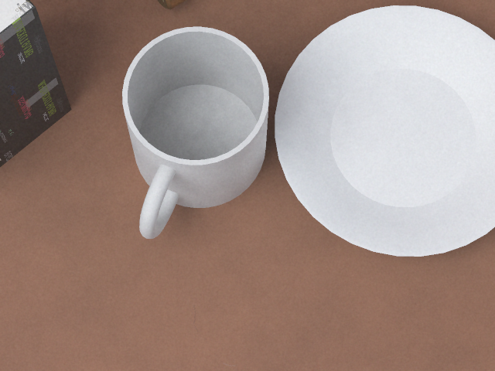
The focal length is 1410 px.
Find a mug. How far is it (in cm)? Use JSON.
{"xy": [195, 119], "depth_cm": 89.0}
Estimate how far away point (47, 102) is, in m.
0.854
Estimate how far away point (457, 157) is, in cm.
88.4
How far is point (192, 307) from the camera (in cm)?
86.1
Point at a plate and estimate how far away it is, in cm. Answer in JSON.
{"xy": [394, 130], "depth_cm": 88.9}
